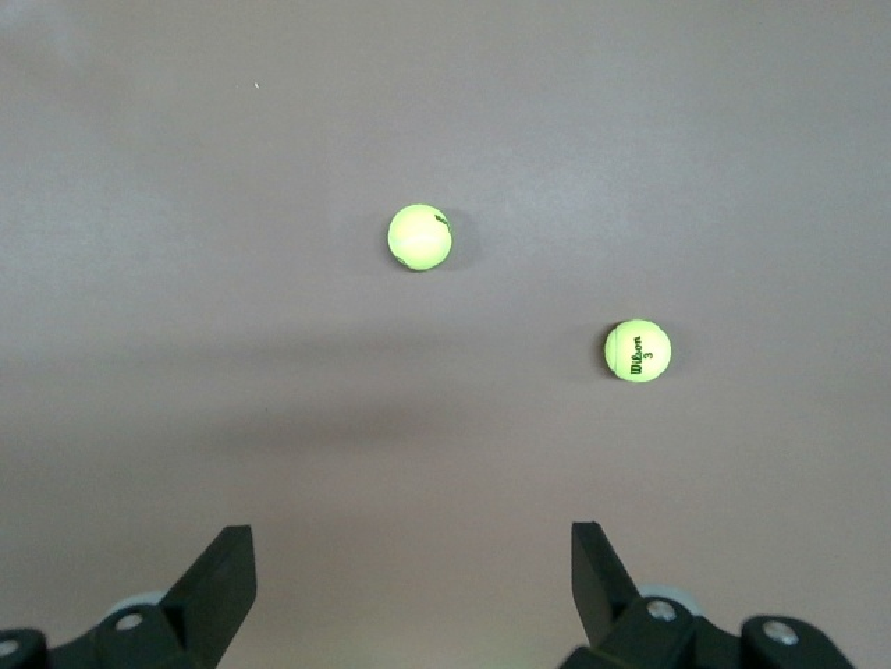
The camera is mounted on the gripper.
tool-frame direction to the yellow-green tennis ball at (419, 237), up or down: up
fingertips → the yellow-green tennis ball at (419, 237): 41.4 cm
